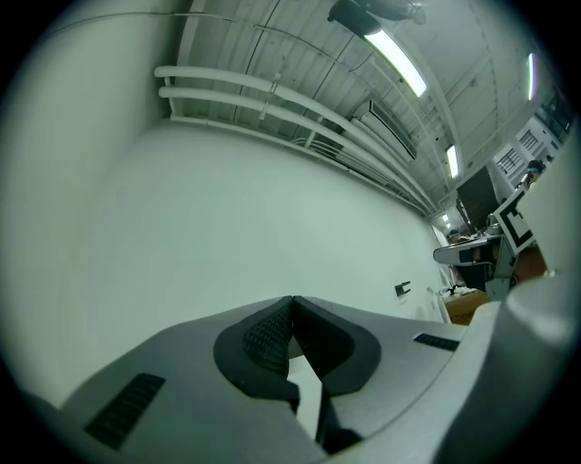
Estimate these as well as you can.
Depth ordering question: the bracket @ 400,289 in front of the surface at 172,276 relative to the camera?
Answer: No
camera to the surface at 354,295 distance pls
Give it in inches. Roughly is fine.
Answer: Roughly 32 inches
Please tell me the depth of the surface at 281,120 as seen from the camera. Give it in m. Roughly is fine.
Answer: Roughly 1.44 meters
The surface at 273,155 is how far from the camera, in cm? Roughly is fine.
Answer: Roughly 122 centimeters
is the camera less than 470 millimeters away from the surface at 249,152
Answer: No
